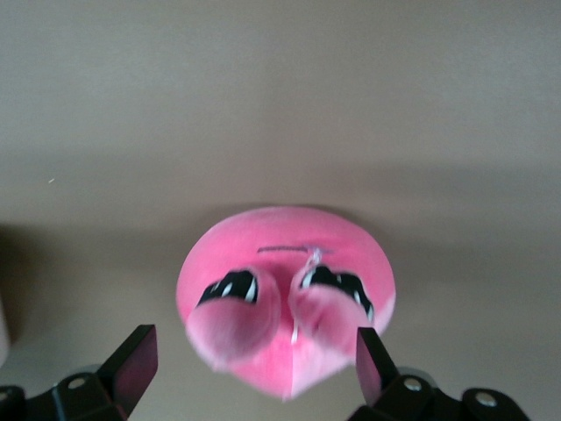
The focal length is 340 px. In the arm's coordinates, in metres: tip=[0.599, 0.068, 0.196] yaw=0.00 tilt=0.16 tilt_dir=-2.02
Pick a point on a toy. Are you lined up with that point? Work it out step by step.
Toy: pixel (259, 275)
Going straight down, the gripper lands at: (282, 223)
Gap right in the image ≈ -0.011 m
Gap up in the image ≈ -0.008 m
Image right, in the arm's axes = (cos(yaw), sin(yaw)) = (cos(0.00), sin(0.00)) = (1.000, 0.000)
Image up, in the arm's axes = (-sin(yaw), cos(yaw)) = (0.000, 1.000)
Move = gap right × image right + gap up × image up = -0.011 × (1.000, 0.000) + (-0.008) × (0.000, 1.000) = (-0.011, -0.008) m
Goal = tip + move = (0.599, 0.068) + (-0.011, -0.008) = (0.588, 0.060) m
Length of the move = √((-0.011)² + (-0.008)²) = 0.014 m
Lined up (within 0.02 m)? 0.014 < 0.02, so yes
